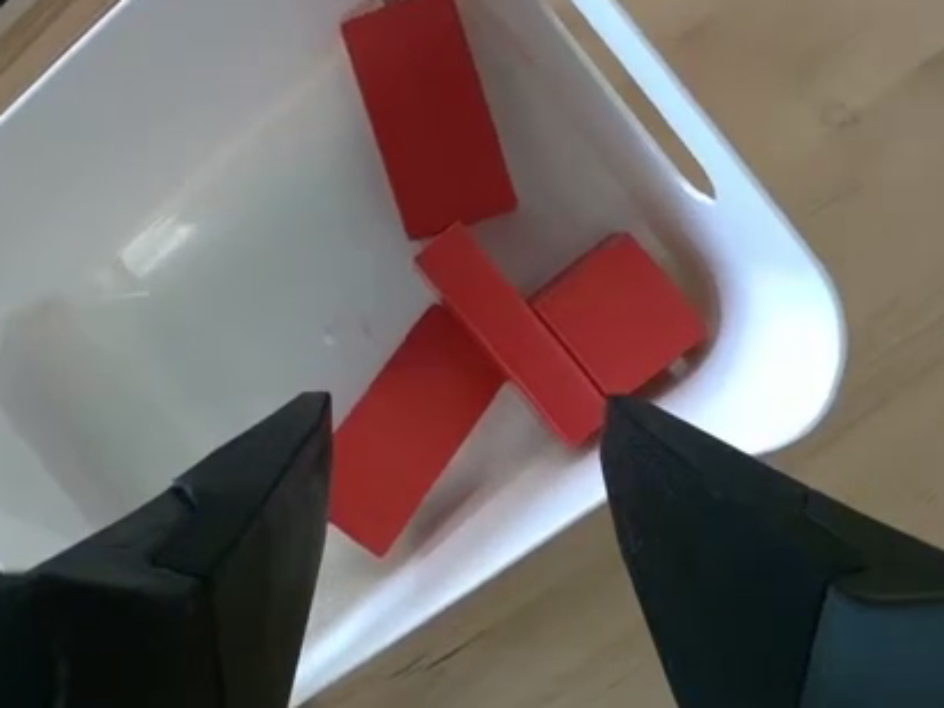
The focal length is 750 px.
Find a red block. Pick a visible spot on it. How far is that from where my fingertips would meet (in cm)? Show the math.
Where the fingertips would meet: at (479, 432), depth ≈ 11.0 cm
Red block: at (418, 79), depth ≈ 19.5 cm
Ahead = object depth - fingertip depth = 19.5 - 11.0 = 8.5 cm
Right of the fingertips ≈ -0.8 cm
Down from the fingertips ≈ -7.8 cm
Total distance = √(ahead² + right² + down²) = √(8.5² + (-0.8)² + (-7.8)²) = 11.6 cm
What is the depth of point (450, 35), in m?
0.193
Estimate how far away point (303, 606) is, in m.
0.088
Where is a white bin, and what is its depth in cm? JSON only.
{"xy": [143, 273], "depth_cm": 22.8}
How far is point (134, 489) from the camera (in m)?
0.234
